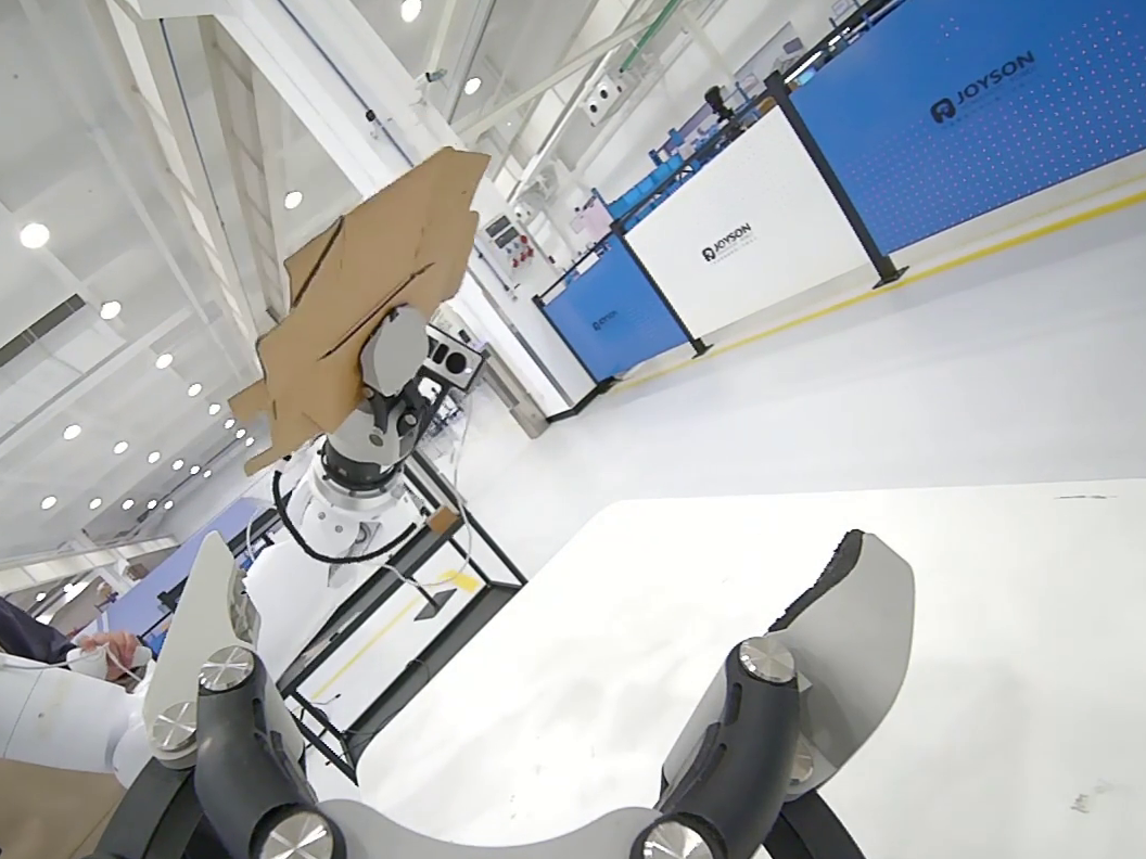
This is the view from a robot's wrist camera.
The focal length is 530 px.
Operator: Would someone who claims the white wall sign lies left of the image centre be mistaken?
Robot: yes
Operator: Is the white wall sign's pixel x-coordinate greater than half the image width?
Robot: yes
